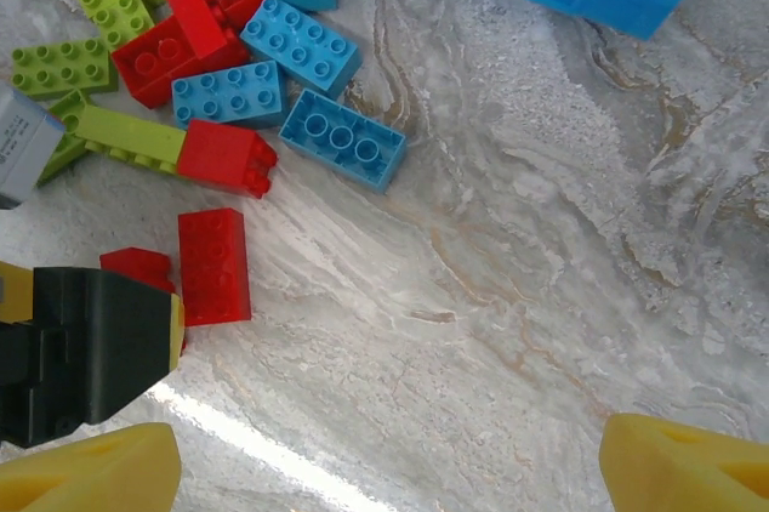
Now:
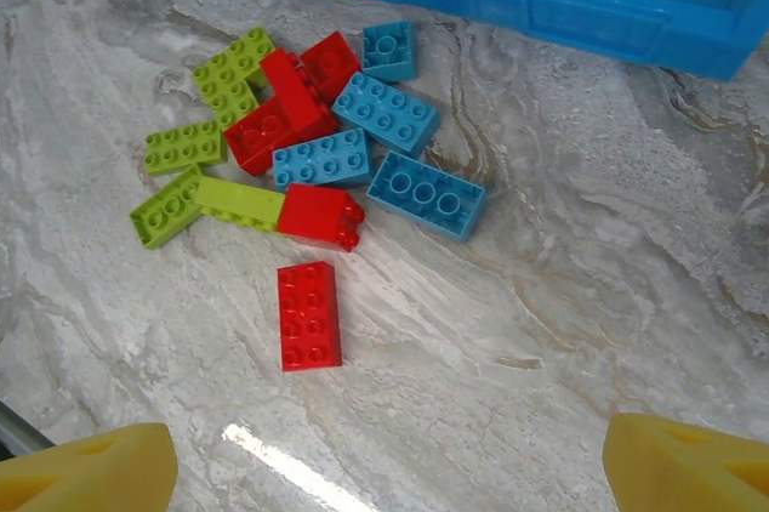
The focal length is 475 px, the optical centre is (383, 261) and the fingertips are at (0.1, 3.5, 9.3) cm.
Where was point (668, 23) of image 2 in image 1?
out of view
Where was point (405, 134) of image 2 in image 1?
[322, 71]
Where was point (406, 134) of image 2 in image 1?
[324, 71]
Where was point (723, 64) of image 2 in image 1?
[643, 22]
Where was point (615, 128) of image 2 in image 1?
[538, 80]
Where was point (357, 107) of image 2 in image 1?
[269, 36]
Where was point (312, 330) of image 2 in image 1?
[218, 282]
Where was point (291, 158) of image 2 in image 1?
[193, 90]
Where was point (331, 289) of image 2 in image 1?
[240, 238]
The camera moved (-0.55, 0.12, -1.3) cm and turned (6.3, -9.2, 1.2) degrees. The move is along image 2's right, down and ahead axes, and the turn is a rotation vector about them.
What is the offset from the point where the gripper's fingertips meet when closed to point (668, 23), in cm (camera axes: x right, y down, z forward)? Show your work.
In image 1: out of view, so can't triangulate
Estimated depth: about 22.9 cm
Right of the camera: about 13.9 cm
Down from the camera: about -11.6 cm
From the fingertips = (right, down, depth) - fingertips = (13.9, -11.6, 22.9) - (0.1, 3.5, 9.3) = (13.8, -15.1, 13.6) cm
Is that point where the fingertips would close? no
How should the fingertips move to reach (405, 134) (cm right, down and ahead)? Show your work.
In image 1: (322, 71)
Lens distortion: small
Corrected for the turn = (322, 71) rotated by (-6.3, 9.2, -1.2) degrees = (396, 131)
Shift in x = 396 - 405 = -9 px, too small to triangulate
Estimated depth: about 29.1 cm
Right of the camera = (x - centre x) * depth / focal length = (405 - 383) * 29.1 / 475 = 1.3 cm
Down from the camera = (y - centre y) * depth / focal length = (134 - 261) * 29.1 / 475 = -7.8 cm
From the fingertips = (right, down, depth) - fingertips = (1.3, -7.8, 29.1) - (0.1, 3.5, 9.3) = (1.2, -11.3, 19.8) cm
Is that point where the fingertips would close? no
